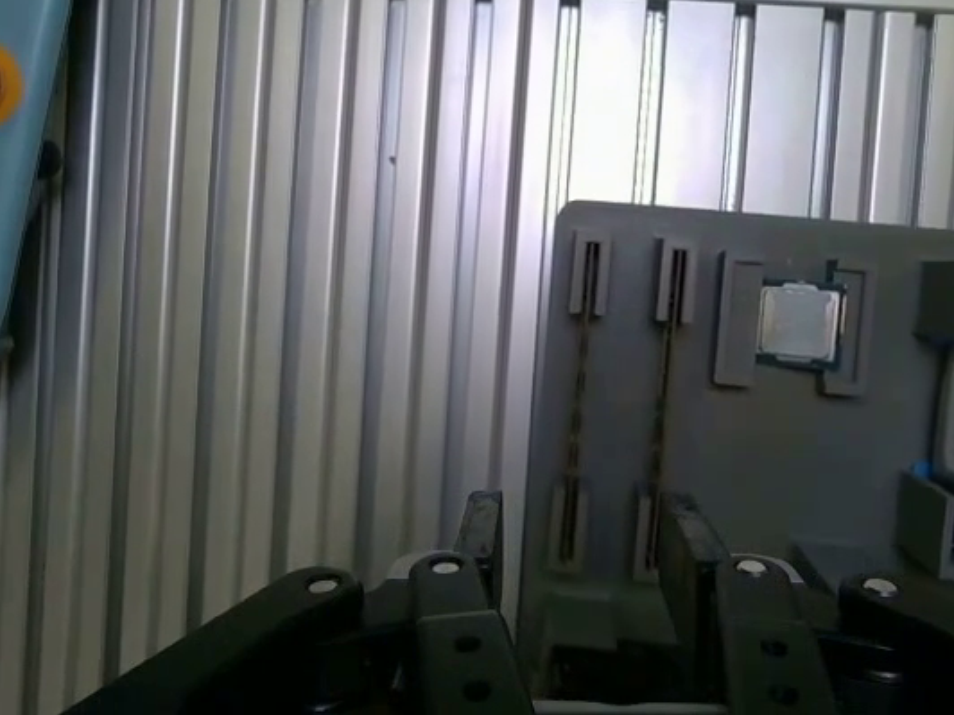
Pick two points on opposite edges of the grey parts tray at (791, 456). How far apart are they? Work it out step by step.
Actual size ≈ 17.4 cm
Edge pixels: (534, 417), (929, 449)
Apparent size = sqrt((929 - 534)^2 + (449 - 417)^2) = 396 px
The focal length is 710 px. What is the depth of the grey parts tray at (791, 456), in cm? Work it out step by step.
Distance from the camera = focal length * actual size / apparent size = 710 * 17.4 / 396 = 31.2 cm
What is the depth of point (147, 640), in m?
0.34
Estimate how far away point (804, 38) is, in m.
0.31
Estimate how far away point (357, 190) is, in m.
0.33
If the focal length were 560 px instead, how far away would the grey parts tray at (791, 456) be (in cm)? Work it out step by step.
Distance from the camera = focal length * actual size / apparent size = 560 * 17.4 / 396 = 24.6 cm
